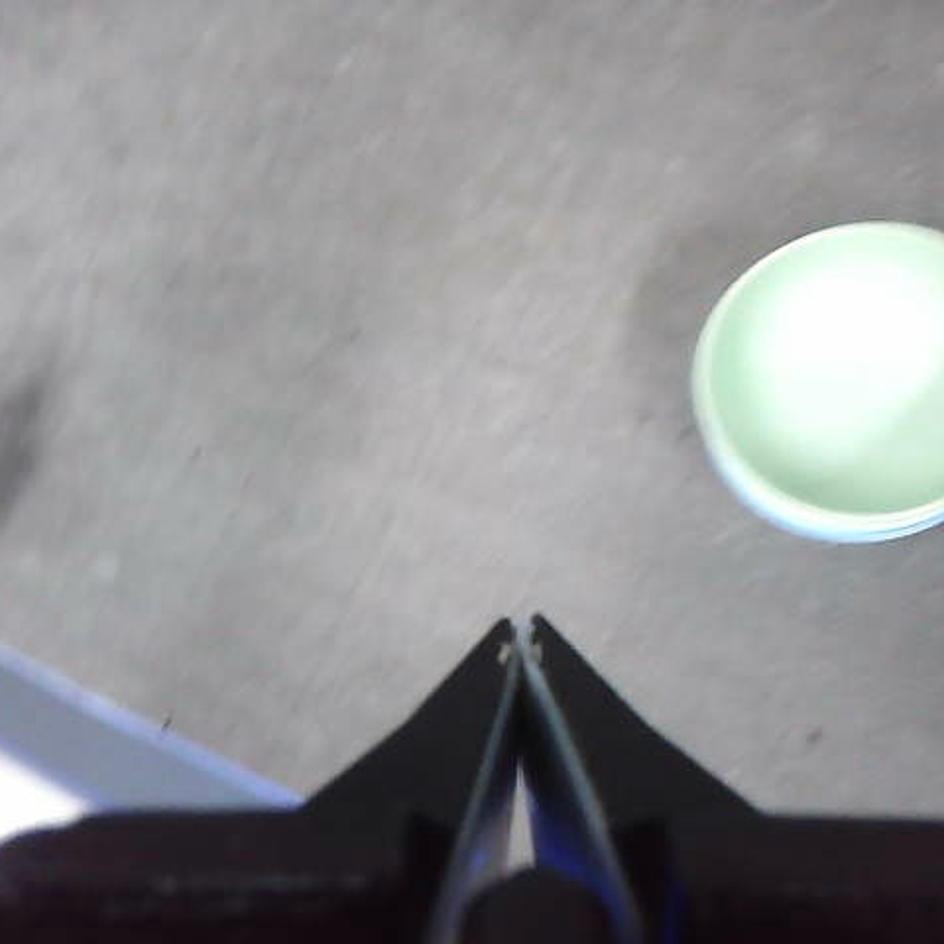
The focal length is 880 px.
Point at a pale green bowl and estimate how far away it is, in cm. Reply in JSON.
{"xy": [868, 378], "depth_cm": 45.1}
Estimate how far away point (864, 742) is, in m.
0.415
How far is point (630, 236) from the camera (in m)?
0.523
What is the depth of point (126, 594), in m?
0.529
